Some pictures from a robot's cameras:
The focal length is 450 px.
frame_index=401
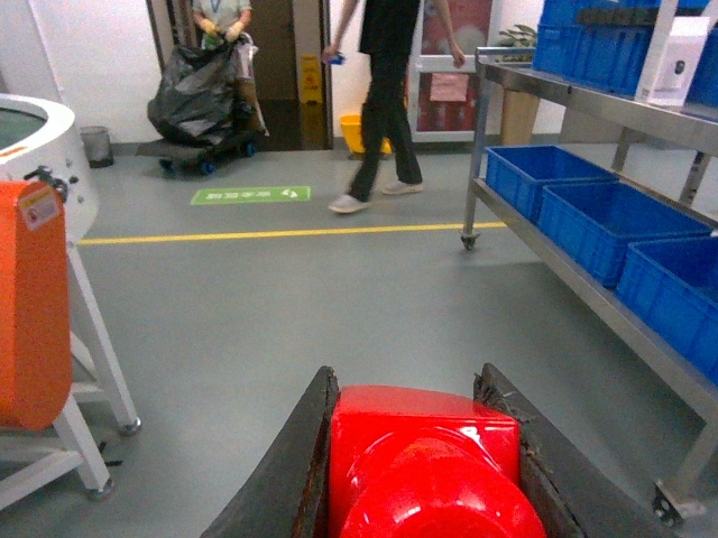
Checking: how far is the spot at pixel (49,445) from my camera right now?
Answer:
Approx. 111.0 cm.
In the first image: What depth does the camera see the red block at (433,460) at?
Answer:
Approx. 6.6 cm.
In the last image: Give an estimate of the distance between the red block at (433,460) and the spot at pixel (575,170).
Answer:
Approx. 211.1 cm.
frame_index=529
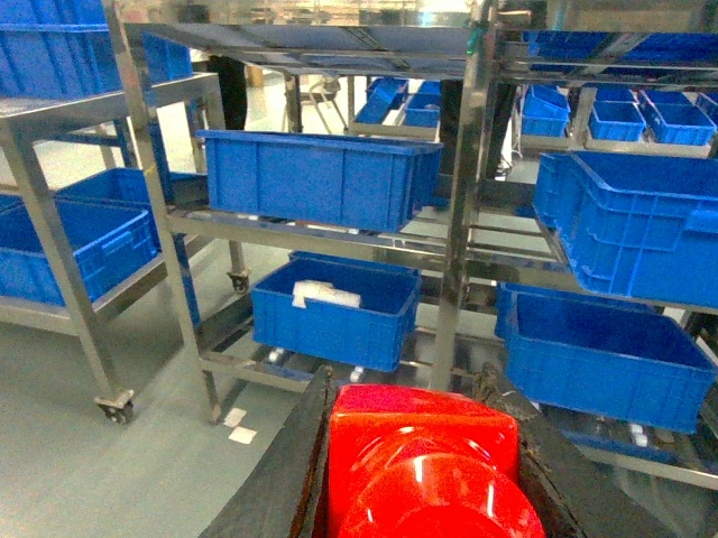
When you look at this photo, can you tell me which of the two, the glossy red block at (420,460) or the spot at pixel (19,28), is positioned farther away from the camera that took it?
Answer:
The spot at pixel (19,28).
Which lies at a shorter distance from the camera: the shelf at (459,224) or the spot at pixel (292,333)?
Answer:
The shelf at (459,224).
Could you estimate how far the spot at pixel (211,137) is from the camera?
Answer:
Approx. 95.7 cm.
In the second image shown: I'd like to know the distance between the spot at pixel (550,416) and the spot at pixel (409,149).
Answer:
Approx. 74.2 cm.
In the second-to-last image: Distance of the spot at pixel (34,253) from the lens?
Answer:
Approx. 78.7 cm.
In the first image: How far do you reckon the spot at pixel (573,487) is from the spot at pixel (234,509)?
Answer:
Approx. 4.8 cm.
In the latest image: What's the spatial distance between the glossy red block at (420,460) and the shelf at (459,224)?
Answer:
Approx. 76.4 cm.
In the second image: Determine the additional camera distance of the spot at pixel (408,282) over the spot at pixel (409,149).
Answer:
Approx. 52.9 cm.
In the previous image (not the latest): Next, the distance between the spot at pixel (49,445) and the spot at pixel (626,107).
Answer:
Approx. 166.2 cm.
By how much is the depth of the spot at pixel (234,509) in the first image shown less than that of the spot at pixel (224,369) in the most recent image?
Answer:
112.9 cm.
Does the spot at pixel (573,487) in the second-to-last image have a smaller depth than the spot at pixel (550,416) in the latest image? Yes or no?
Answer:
Yes.
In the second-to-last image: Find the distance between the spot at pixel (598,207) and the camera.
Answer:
Approx. 169.3 cm.
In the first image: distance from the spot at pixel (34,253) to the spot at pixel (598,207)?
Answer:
Approx. 173.0 cm.
